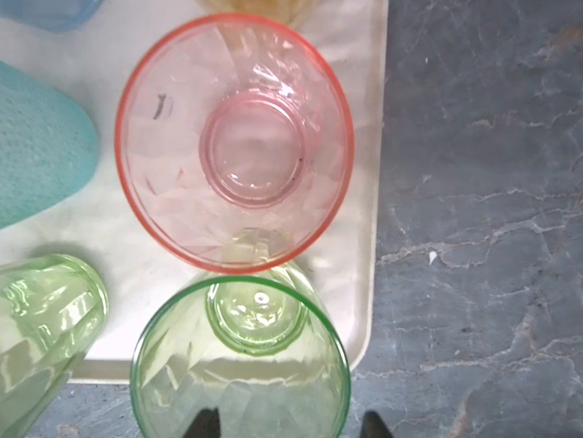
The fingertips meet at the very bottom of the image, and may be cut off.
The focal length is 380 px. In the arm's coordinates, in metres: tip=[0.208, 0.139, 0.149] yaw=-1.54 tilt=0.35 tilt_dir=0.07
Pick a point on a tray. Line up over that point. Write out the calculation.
Tray: pixel (83, 61)
Spot straight below the gripper: (288, 270)
Error right in the picture ~ -0.115 m
Error up in the picture ~ 0.115 m
Picture right, in the arm's axes = (cos(yaw), sin(yaw)) = (cos(-1.54), sin(-1.54)) = (0.031, -1.000)
Picture up, in the arm's axes = (-sin(yaw), cos(yaw)) = (1.000, 0.031)
Move = error right * picture right + error up * picture up = -0.115 * (0.031, -1.000) + 0.115 * (1.000, 0.031) = (0.111, 0.119) m
New position = tip + move = (0.208, 0.139) + (0.111, 0.119) = (0.319, 0.258) m
Length of the move = sqrt(0.111**2 + 0.119**2) = 0.163 m
Lined up before the move (within 0.02 m)? 0.163 >= 0.02, so no
